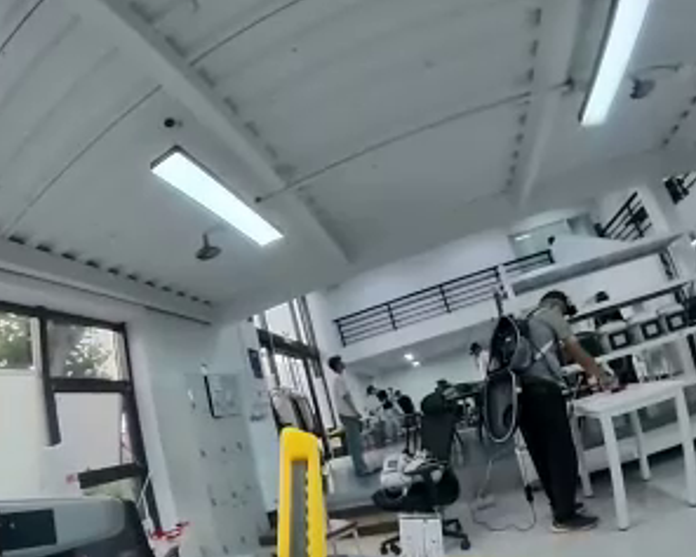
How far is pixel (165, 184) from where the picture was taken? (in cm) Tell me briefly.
The camera sees pixel (165, 184) at a depth of 242.6 cm.
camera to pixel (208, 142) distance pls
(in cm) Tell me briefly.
The estimated depth of pixel (208, 142) from the camera is 225.0 cm.
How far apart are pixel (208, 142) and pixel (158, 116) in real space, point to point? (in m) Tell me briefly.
As the crow flies, pixel (208, 142) to pixel (158, 116) is 0.379 m.
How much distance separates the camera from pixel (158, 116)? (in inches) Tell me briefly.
In this image, the depth of pixel (158, 116) is roughly 75.8 in.
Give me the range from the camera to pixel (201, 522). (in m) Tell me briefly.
The camera is separated from pixel (201, 522) by 2.492 m.
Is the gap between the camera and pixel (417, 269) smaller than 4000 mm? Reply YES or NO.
NO
